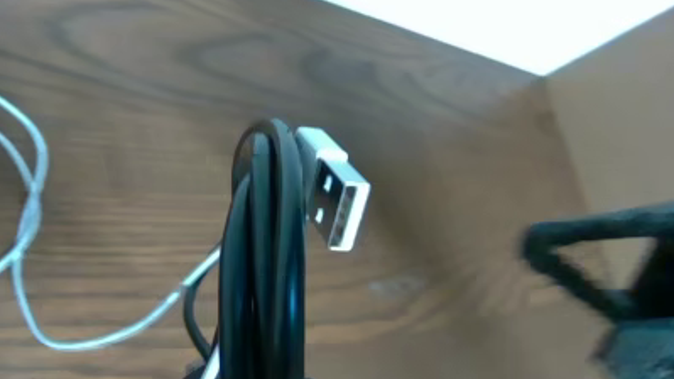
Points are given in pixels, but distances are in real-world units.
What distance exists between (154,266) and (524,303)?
0.475 metres

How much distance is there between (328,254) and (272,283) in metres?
0.397

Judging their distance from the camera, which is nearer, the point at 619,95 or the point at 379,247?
the point at 379,247

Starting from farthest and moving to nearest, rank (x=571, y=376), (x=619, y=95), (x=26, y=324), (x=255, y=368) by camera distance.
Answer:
(x=619, y=95)
(x=571, y=376)
(x=26, y=324)
(x=255, y=368)

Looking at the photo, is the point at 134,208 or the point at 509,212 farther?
the point at 509,212

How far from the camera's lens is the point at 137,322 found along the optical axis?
1.081 feet

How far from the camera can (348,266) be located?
483 millimetres

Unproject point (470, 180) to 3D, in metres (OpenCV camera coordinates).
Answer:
(0.156, -0.010, 0.686)

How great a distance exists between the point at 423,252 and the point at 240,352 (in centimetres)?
50.9

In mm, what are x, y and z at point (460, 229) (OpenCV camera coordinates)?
(134, 45, 632)

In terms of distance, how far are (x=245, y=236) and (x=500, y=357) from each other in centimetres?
58.1

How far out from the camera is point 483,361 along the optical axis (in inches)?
22.69

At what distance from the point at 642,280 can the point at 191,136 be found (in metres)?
0.300

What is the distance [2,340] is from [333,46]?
1.395ft

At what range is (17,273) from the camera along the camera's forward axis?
0.946 ft

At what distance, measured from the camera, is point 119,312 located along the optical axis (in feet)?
1.059

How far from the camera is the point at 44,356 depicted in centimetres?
28.4

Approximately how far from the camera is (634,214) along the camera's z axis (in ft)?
0.836

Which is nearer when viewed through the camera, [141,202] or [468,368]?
[141,202]

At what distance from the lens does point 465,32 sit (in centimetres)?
76.3

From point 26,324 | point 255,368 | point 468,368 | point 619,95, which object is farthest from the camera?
point 619,95

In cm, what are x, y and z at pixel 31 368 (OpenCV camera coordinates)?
(-16.7, 9.8, 27.7)

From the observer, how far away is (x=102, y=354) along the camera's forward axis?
0.307 m
